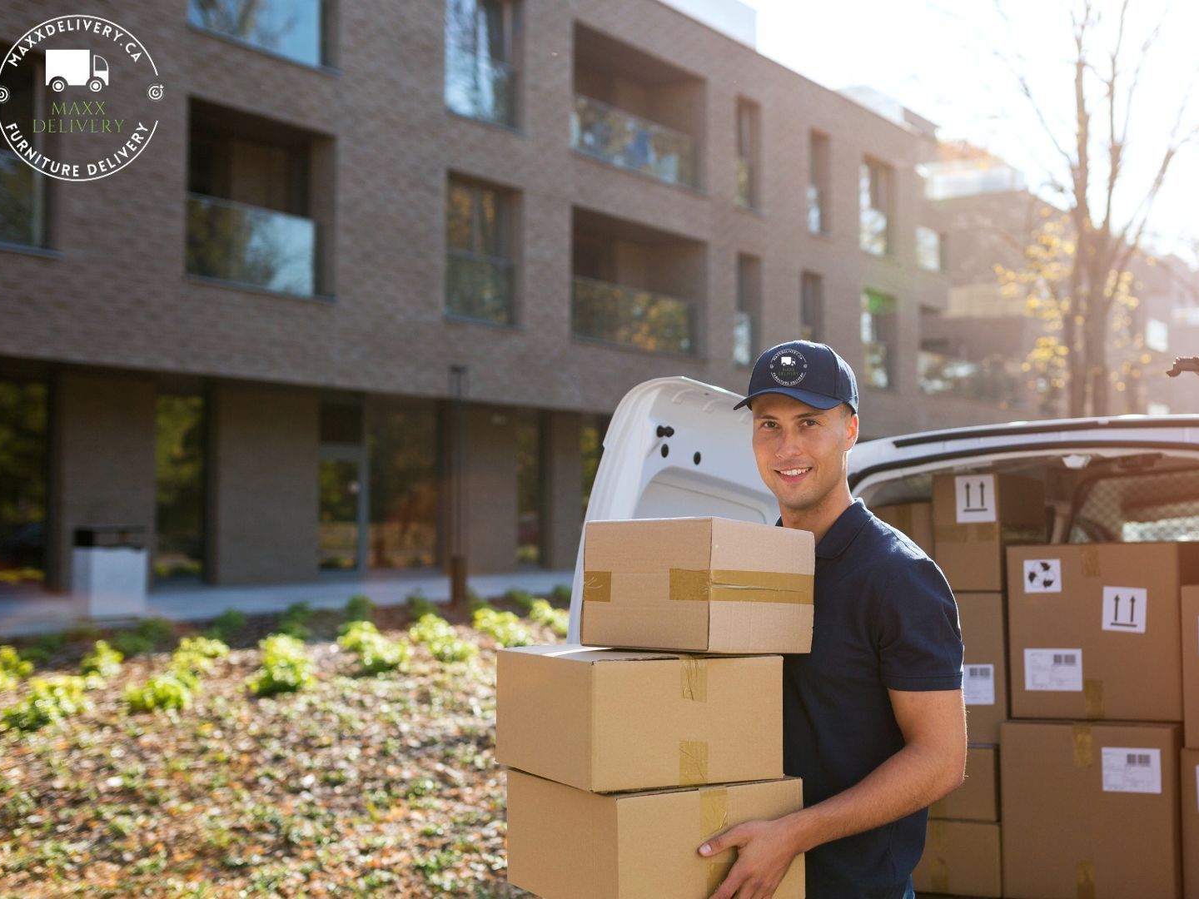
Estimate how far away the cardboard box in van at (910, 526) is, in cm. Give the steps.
Edge pixels: (870, 507), (932, 554)
Actual size ≈ 31.0 cm
Apparent size = √((932 - 870)² + (554 - 507)²) = 78 px
Focal length ≈ 1250 px
Distance from the camera = focal length × actual size / apparent size = 1250 × 31.0 / 78 = 496.8 cm
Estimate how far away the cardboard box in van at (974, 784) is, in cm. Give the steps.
Edge pixels: (969, 745), (969, 821)
Actual size ≈ 26.8 cm
Apparent size = 821 - 745 = 76 px
Distance from the camera = focal length × actual size / apparent size = 1250 × 26.8 / 76 = 440.8 cm
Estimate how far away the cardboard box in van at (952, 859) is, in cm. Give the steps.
Edge pixels: (914, 872), (1001, 871)
Actual size ≈ 30.7 cm
Apparent size = √((1001 - 914)² + (872 - 871)²) = 87 px
Distance from the camera = focal length × actual size / apparent size = 1250 × 30.7 / 87 = 441.1 cm
